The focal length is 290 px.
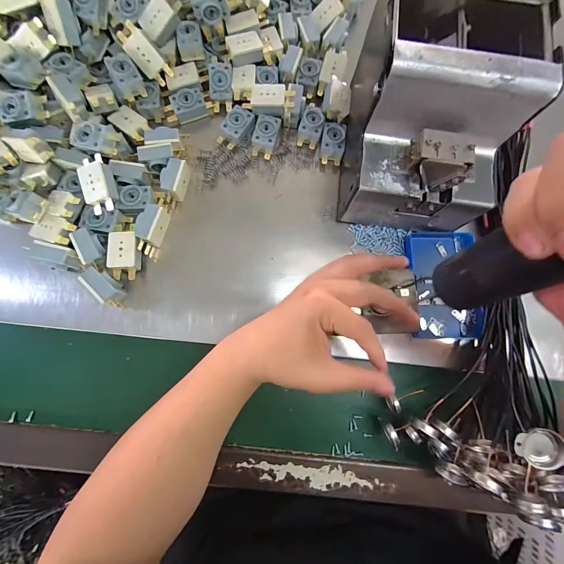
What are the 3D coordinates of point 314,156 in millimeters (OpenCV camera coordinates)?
(39, -149, 348)

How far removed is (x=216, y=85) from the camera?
0.339 m

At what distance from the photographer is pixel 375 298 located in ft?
0.790

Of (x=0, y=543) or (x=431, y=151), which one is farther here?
(x=0, y=543)

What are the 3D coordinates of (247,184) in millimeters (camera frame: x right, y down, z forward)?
(-40, -113, 341)

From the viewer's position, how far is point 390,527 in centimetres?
28.7

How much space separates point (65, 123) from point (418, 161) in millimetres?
379

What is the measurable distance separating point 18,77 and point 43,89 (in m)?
0.023

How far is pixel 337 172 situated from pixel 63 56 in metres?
0.323

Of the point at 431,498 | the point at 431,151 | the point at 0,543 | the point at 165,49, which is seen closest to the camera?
the point at 431,151

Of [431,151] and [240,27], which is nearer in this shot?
[431,151]

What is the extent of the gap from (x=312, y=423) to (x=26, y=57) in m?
0.485

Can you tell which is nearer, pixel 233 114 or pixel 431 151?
pixel 431 151

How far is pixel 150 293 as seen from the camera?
0.310m

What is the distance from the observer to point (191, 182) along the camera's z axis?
1.104ft

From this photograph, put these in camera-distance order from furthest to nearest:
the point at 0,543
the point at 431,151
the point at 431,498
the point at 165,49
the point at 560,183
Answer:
1. the point at 0,543
2. the point at 165,49
3. the point at 431,498
4. the point at 431,151
5. the point at 560,183

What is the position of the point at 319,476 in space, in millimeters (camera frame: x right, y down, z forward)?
(38, 200, 302)

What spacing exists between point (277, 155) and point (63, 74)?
23.5cm

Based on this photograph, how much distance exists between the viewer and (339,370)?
0.233m

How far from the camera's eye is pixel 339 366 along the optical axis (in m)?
0.234

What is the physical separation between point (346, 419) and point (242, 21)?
46.8cm

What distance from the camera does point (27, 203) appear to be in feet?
0.958

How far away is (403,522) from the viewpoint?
292mm
